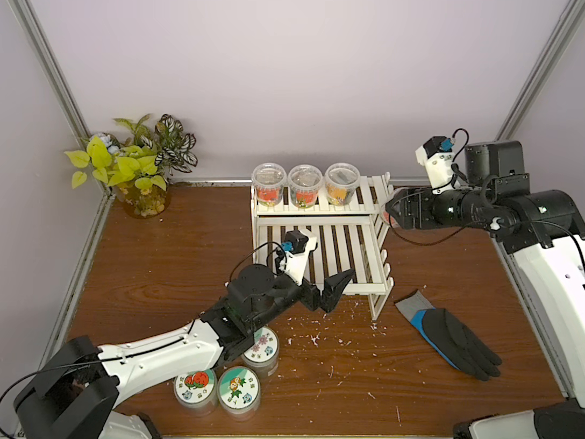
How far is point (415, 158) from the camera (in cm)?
65.7
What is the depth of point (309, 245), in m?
0.647
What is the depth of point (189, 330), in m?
0.575
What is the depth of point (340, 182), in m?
0.759
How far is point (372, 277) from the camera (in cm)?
86.7
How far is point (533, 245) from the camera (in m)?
0.444
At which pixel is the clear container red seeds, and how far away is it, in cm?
(269, 178), 77.1 cm
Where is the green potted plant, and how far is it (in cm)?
(137, 162), 97.5 cm
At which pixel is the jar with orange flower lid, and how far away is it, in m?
(239, 388), 0.761 m
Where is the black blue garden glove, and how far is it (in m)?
(468, 353), 0.866 m
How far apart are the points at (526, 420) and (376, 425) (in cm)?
33.9
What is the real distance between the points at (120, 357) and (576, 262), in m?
0.539
